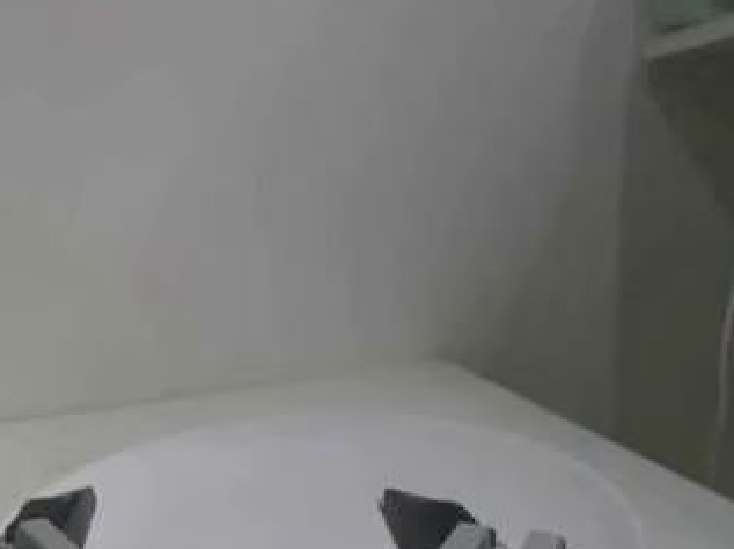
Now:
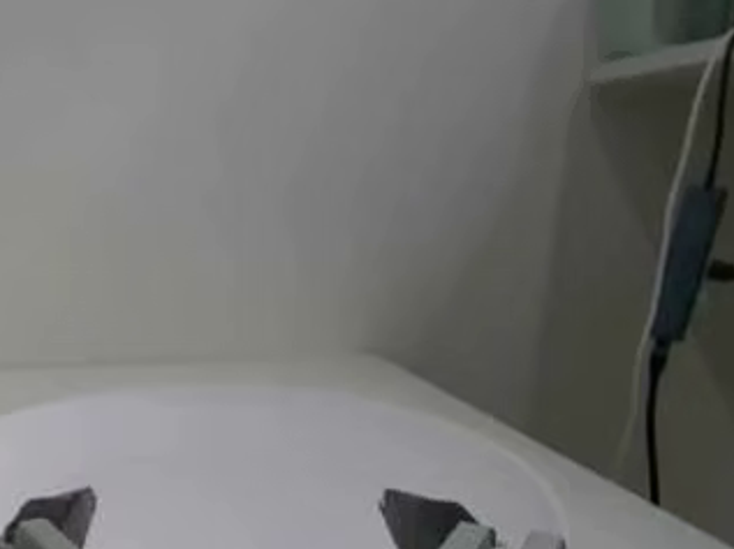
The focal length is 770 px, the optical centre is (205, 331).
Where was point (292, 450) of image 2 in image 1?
[366, 479]
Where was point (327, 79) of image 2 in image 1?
[369, 95]
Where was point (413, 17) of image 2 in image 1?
[450, 21]
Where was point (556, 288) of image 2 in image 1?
[631, 274]
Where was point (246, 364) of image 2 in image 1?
[317, 385]
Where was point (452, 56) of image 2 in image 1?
[495, 54]
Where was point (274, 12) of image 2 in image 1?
[309, 37]
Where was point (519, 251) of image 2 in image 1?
[587, 241]
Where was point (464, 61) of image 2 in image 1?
[508, 57]
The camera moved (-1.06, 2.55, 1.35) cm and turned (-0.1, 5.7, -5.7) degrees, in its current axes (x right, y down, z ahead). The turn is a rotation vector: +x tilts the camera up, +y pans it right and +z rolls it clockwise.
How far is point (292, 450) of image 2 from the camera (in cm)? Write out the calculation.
Same point in image 1: (366, 479)
Lens distortion: small
Without the rotation = (366, 479) rotated by (0.1, -5.7, 5.7) degrees = (272, 487)
Shift in y = 487 - 450 = 37 px
Pixels from centre = 487 - 331 = 156 px
Depth = (focal length * move down - pixels from centre * move ahead) / shift = (770 * 2.55 - 156 * 1.35) / 37 = (1963.5 - 210.6) / 37 = 1752.9 / 37 = 47.4 cm
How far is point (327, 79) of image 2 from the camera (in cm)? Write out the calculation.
Same point in image 1: (369, 95)
Lens distortion: small
Without the rotation = (369, 95) rotated by (0.1, -5.7, 5.7) degrees = (313, 111)
Shift in y = 111 - 79 = 32 px
Pixels from centre = 111 - 331 = -220 px
Depth = (focal length * move down - pixels from centre * move ahead) / shift = (770 * 2.55 - (-220) * 1.35) / 32 = (1963.5 - (-297)) / 32 = 2260.5 / 32 = 70.6 cm
